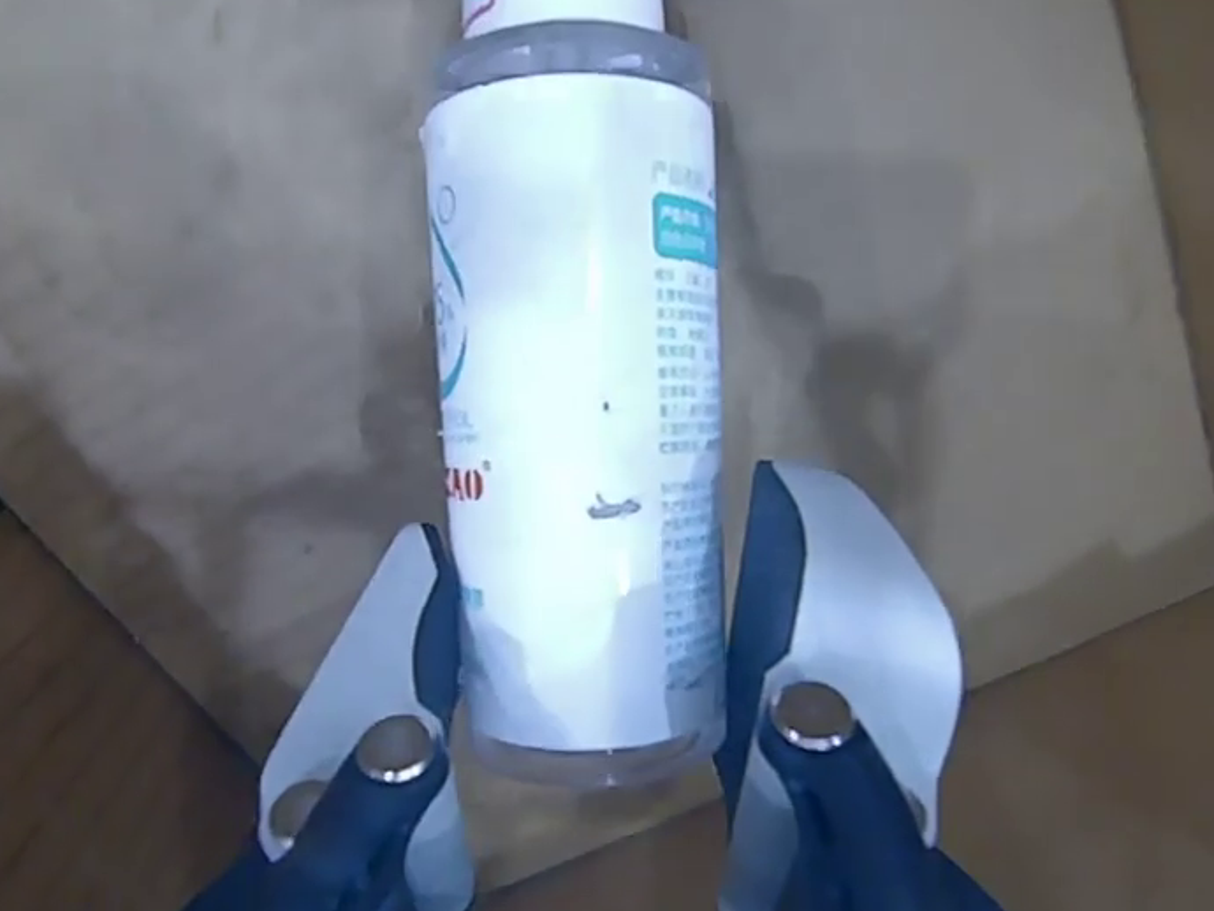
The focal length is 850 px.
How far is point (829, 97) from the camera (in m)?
0.137
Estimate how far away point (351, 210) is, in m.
0.142
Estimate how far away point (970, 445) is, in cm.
16.8
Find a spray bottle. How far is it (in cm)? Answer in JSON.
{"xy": [572, 143], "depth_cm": 8.7}
